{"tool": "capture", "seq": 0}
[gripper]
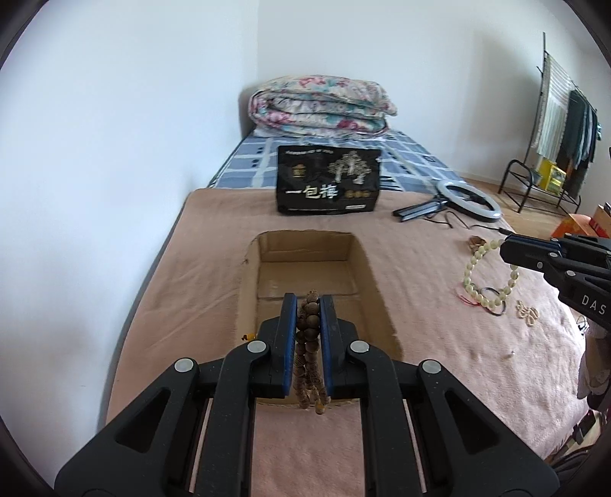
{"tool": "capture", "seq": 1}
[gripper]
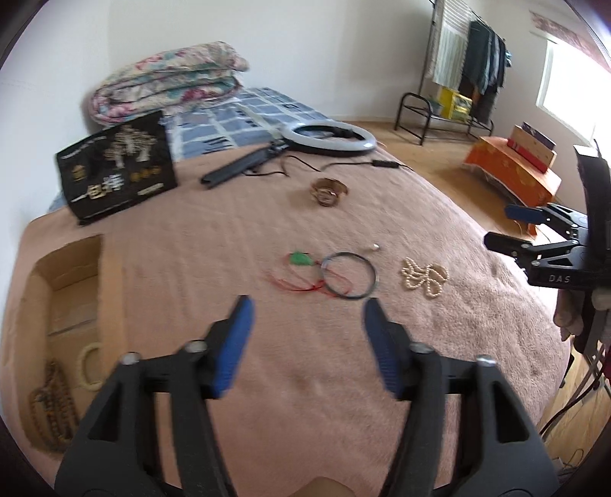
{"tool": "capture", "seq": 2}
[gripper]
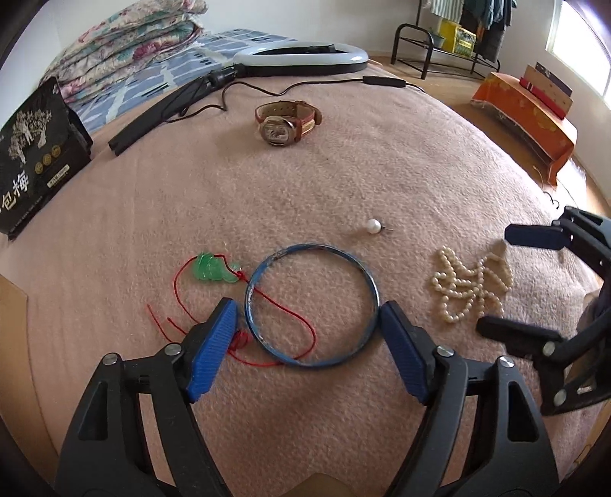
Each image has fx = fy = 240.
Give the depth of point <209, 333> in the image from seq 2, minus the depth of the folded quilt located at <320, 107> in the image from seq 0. -92.0 centimeters
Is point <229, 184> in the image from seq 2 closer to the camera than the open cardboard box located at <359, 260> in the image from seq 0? Yes
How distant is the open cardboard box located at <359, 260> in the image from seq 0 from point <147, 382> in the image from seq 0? 35.8 centimeters
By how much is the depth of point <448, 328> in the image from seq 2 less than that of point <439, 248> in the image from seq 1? 21.3 centimeters
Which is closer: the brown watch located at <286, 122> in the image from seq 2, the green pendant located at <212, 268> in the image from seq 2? The green pendant
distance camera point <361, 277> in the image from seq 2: 12.6 centimeters
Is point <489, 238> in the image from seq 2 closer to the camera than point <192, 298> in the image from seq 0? Yes
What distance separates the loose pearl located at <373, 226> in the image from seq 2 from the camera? 13.9 centimeters
